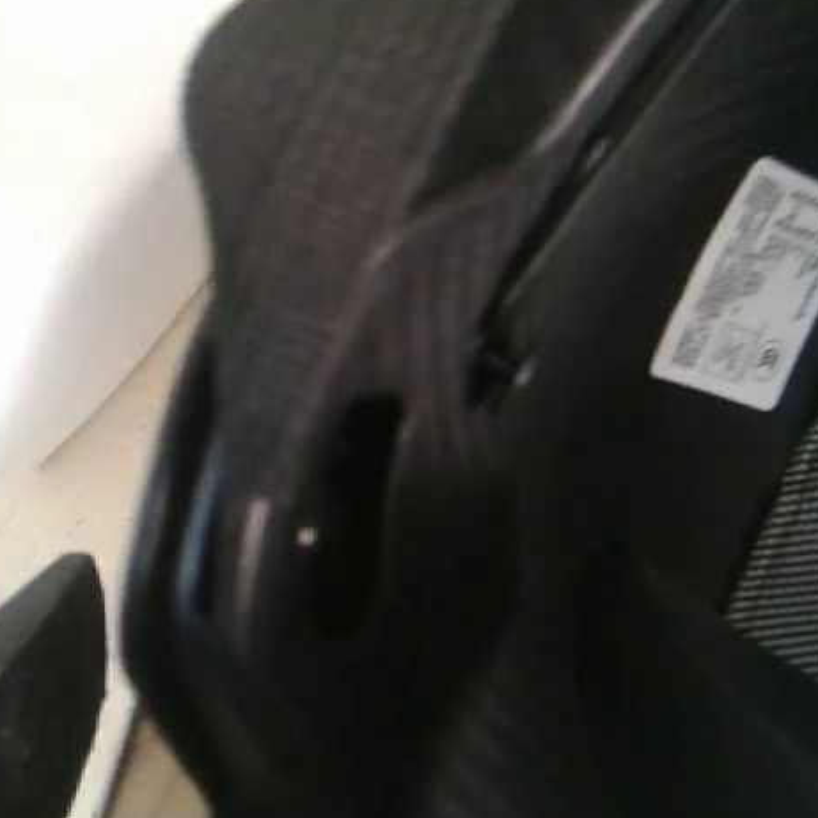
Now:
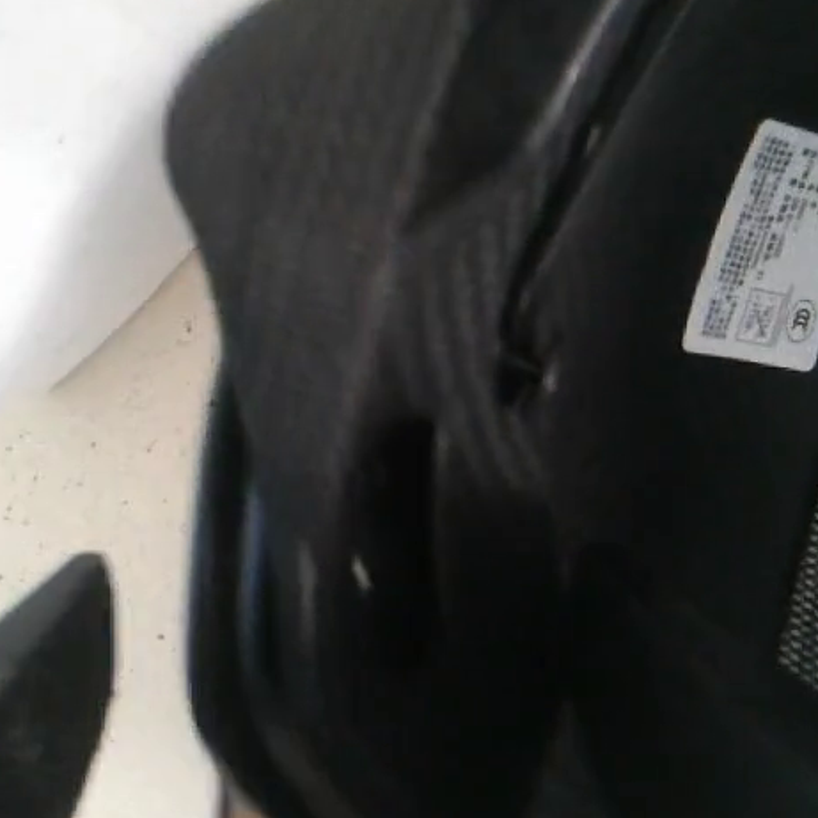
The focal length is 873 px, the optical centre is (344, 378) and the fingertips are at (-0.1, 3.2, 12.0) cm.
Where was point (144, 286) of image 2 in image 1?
[128, 360]
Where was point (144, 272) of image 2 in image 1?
[126, 346]
